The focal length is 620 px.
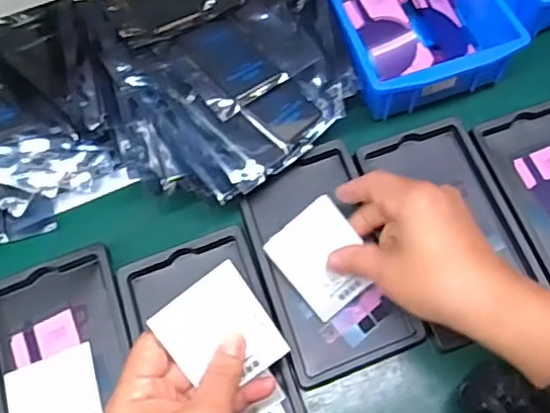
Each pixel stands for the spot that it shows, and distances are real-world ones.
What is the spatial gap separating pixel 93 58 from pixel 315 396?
29.0 centimetres

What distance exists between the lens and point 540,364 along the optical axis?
0.35 metres

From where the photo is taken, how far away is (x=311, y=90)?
0.47 metres

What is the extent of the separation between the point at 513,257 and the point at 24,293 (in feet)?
1.17

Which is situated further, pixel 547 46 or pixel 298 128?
pixel 547 46

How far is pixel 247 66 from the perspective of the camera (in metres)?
0.46

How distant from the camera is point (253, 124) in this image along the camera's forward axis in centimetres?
44.7

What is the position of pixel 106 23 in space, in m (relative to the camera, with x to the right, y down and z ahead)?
(-0.130, -0.142, 0.480)

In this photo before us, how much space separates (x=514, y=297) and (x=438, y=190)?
0.07 m

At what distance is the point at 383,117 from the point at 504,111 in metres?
0.12

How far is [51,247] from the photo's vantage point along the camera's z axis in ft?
1.61

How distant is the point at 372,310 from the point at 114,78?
25.1cm

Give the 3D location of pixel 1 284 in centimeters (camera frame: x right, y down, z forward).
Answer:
(-19.1, 5.2, 47.5)

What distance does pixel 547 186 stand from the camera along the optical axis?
0.48m

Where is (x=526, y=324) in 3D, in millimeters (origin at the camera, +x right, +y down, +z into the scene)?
(141, 65, 352)

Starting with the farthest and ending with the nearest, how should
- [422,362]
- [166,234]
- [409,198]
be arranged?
[166,234] > [422,362] > [409,198]

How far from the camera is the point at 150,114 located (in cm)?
45.8

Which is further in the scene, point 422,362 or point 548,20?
point 548,20

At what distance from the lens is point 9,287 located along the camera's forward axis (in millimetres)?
476

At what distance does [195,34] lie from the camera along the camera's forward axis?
47.8 centimetres

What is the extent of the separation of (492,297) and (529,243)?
0.386 feet

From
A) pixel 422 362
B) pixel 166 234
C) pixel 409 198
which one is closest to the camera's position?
pixel 409 198

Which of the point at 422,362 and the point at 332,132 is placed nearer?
the point at 422,362
